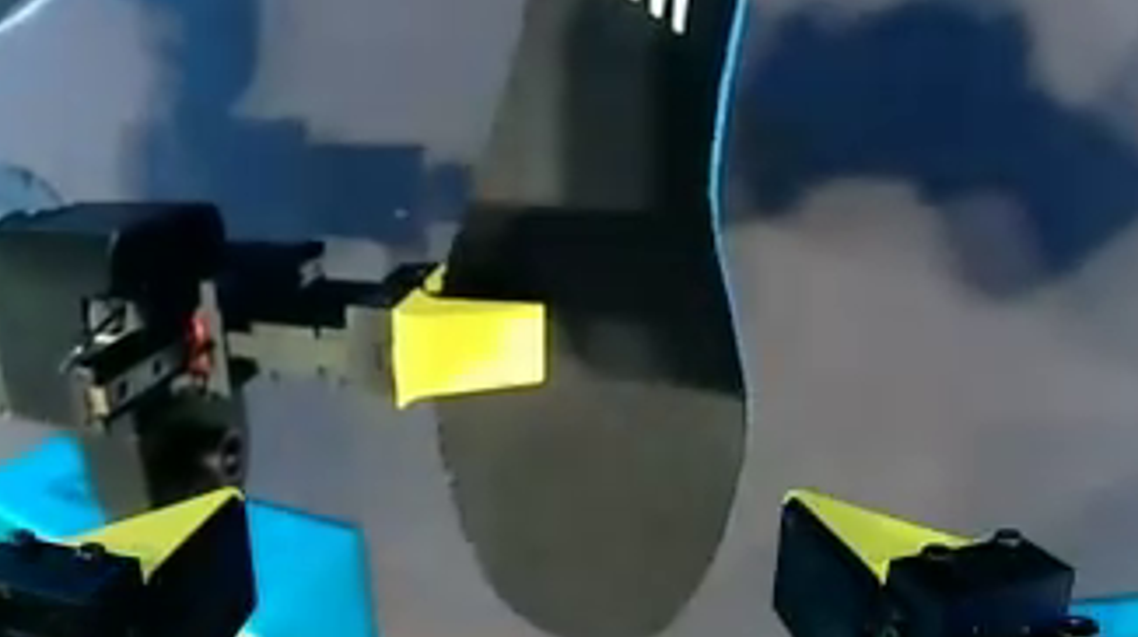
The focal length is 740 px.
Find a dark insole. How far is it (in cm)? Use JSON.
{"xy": [590, 477], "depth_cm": 19.7}
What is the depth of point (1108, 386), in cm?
34.2
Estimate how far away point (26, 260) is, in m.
0.195
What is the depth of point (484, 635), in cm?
50.8
